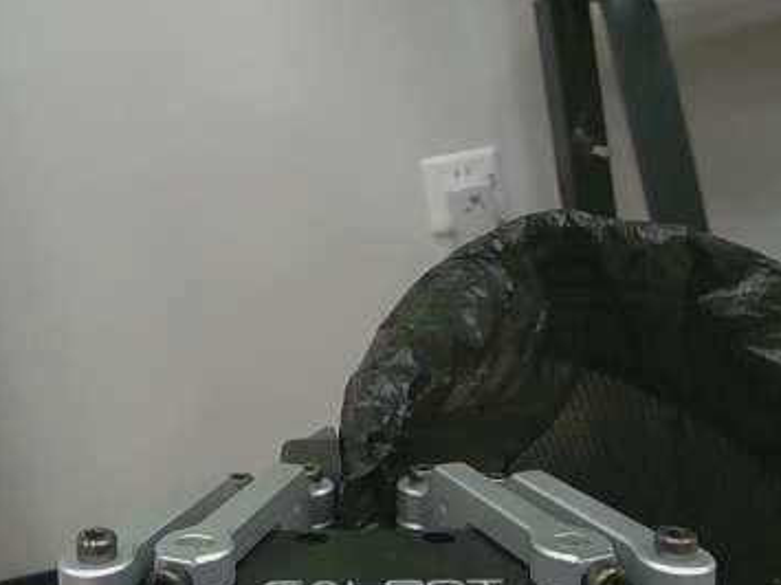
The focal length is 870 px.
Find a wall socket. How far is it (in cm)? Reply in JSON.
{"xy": [467, 177], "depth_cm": 94.1}
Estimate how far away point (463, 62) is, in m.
0.933
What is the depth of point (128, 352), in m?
0.943
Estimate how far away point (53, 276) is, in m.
0.923
